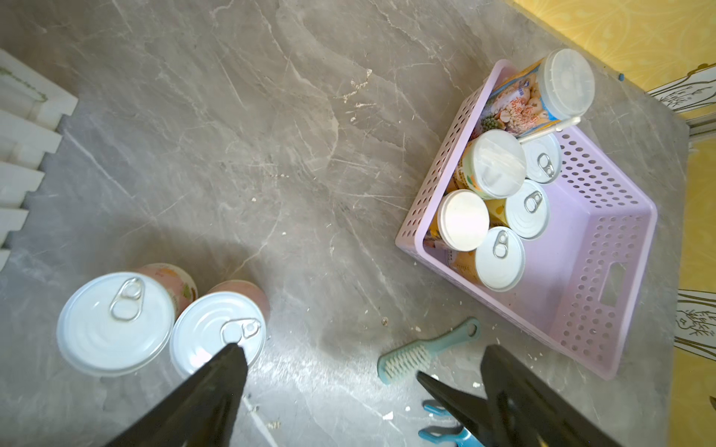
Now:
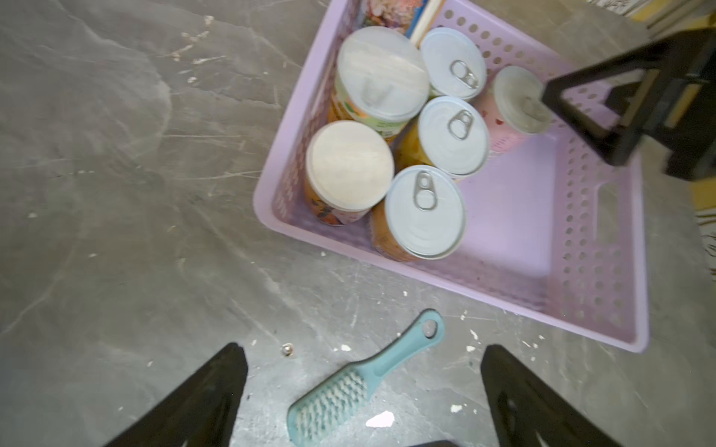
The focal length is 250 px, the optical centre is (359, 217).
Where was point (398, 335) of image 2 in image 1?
[451, 329]
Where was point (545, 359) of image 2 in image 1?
[539, 369]
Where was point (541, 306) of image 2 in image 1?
[546, 333]
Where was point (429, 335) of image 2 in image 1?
[470, 334]
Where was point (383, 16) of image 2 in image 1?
[507, 123]
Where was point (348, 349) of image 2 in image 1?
[419, 330]
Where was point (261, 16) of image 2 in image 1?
[404, 74]
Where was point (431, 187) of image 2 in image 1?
[505, 242]
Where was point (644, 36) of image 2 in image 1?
[686, 136]
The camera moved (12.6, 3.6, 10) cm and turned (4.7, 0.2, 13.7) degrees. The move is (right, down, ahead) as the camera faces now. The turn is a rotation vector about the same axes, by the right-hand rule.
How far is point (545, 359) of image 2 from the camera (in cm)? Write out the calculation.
Match in image 1: (539, 369)
Lens distortion: small, but non-square pixels can throw off triangulation
Estimated depth ≈ 28.1 cm
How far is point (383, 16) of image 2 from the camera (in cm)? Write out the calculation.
Match in image 1: (507, 123)
Lens distortion: small, but non-square pixels can throw off triangulation
Estimated depth ≈ 20.0 cm
